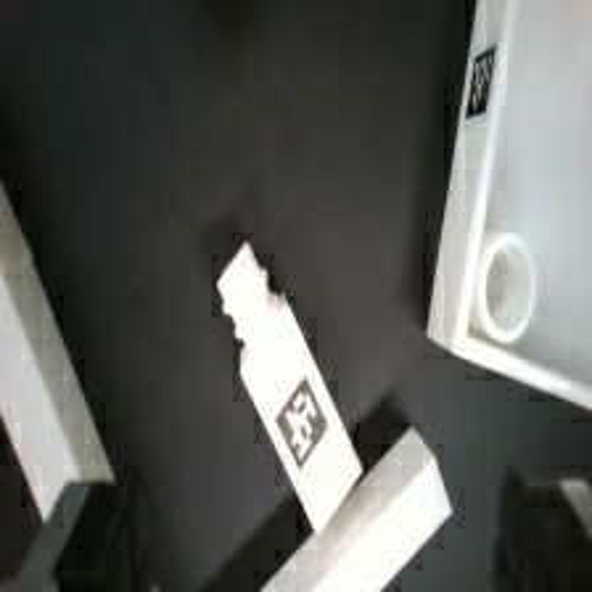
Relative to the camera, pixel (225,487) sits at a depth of 23.7 centimetres.
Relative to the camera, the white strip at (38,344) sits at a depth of 19.8 centimetres.
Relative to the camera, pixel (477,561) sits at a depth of 26.1 centimetres.
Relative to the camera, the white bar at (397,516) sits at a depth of 21.9 centimetres.
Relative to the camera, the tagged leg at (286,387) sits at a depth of 20.6 centimetres.
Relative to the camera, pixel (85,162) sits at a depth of 21.5 centimetres.
